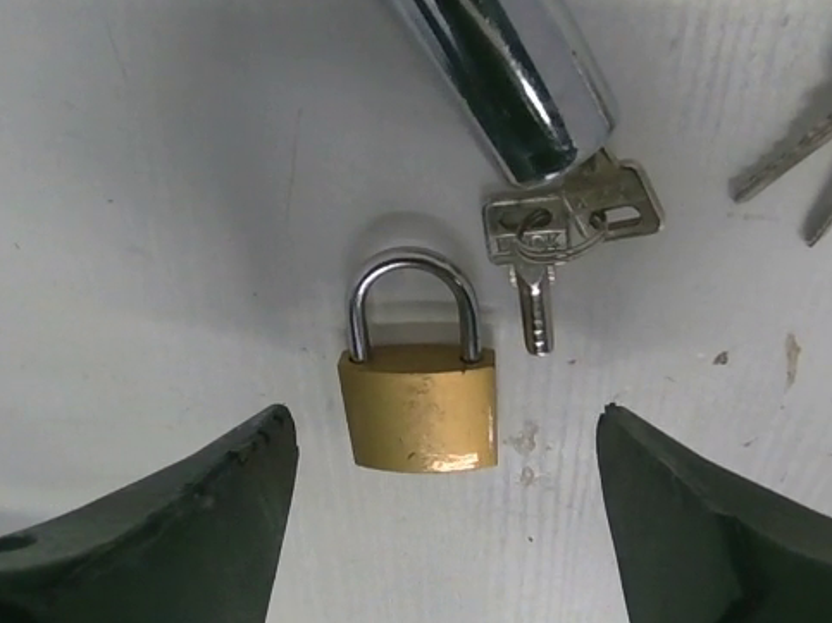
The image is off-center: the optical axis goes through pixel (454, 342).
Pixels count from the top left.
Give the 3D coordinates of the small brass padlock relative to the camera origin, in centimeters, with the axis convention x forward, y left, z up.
15.6, 0.8, -1.4

